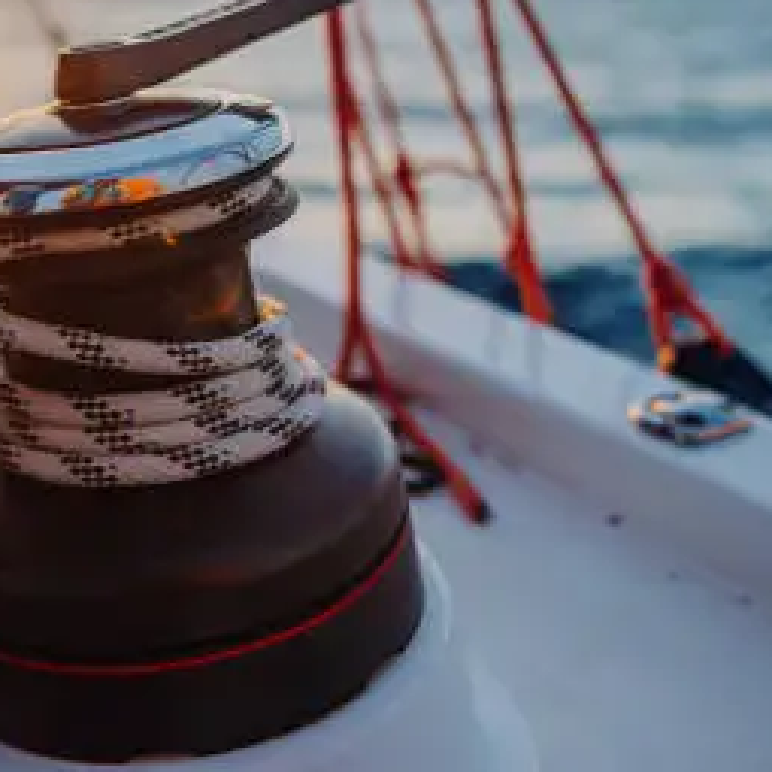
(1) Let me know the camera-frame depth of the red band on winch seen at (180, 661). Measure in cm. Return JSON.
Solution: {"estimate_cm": 70.8}
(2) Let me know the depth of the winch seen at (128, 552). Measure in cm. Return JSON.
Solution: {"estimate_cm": 70.9}
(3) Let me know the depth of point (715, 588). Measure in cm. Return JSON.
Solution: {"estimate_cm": 105.7}
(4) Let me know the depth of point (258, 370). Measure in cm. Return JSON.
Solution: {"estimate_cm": 74.1}
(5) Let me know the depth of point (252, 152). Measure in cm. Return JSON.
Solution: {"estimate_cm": 71.0}
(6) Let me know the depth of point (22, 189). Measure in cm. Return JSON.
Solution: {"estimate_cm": 69.1}
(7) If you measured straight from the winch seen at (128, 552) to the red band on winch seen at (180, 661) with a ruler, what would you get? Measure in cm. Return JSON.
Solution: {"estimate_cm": 4.1}
